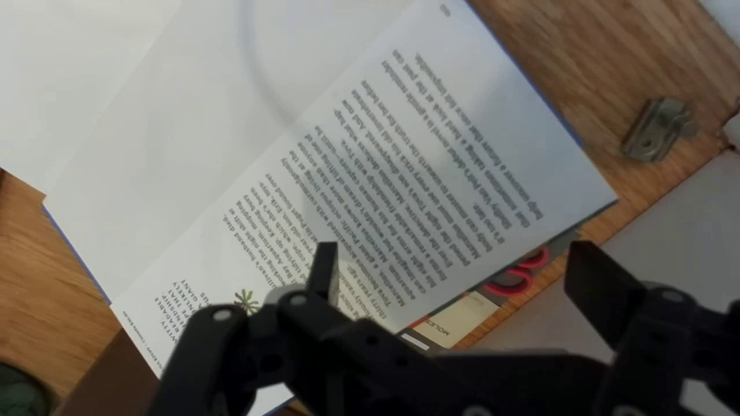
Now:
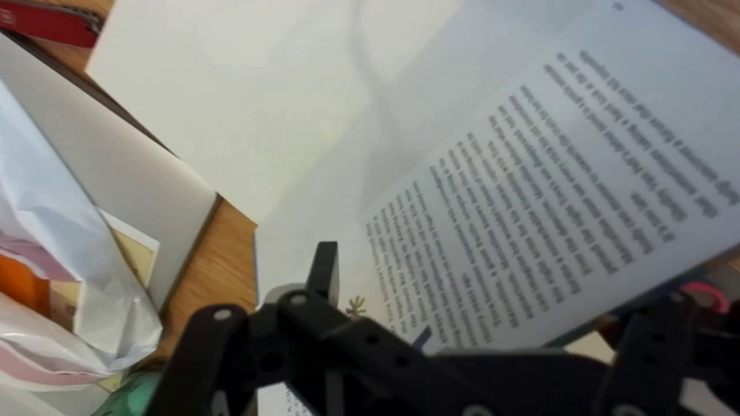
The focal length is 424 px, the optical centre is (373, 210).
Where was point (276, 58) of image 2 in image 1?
out of view
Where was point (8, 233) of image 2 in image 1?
out of view
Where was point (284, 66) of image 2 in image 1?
out of view
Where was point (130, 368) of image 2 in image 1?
out of view
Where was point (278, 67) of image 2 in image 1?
out of view
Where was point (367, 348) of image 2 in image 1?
on the gripper
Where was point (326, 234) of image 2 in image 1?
[101, 203]
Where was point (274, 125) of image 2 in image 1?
[34, 69]
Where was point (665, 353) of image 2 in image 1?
on the gripper
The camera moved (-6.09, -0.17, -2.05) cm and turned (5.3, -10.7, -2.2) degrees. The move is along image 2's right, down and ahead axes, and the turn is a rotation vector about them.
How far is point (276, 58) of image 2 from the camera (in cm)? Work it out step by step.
In image 1: out of view, so can't triangulate
Depth ~ 24.3 cm
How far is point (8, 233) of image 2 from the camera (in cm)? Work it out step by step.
In image 1: out of view, so can't triangulate
Depth ~ 34.4 cm
